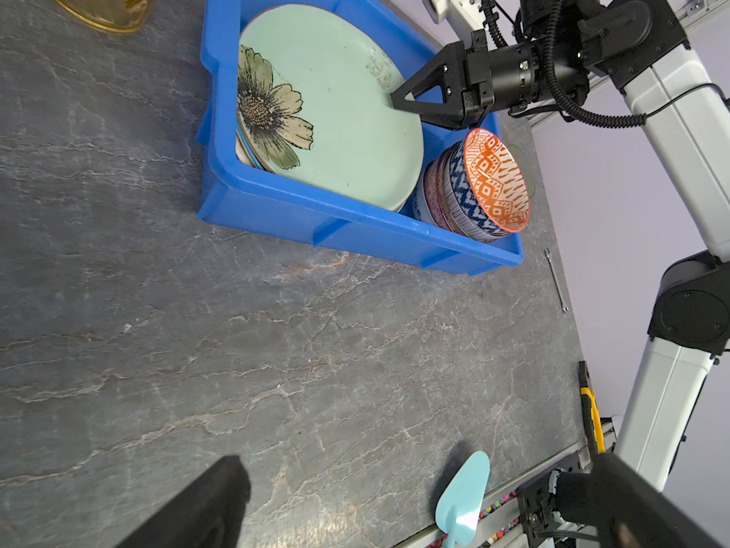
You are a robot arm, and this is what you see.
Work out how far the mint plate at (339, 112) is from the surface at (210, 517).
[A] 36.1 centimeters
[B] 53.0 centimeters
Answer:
A
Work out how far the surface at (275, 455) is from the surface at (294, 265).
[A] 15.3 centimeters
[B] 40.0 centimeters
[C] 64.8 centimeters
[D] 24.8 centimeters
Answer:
A
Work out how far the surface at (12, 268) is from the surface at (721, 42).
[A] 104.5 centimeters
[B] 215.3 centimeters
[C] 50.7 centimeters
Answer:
A
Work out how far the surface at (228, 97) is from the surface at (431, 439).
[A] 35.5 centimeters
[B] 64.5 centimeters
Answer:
A
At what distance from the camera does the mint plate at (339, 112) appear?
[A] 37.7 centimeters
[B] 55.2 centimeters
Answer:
A
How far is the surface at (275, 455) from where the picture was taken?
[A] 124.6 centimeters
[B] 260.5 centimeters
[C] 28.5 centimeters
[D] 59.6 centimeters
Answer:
C
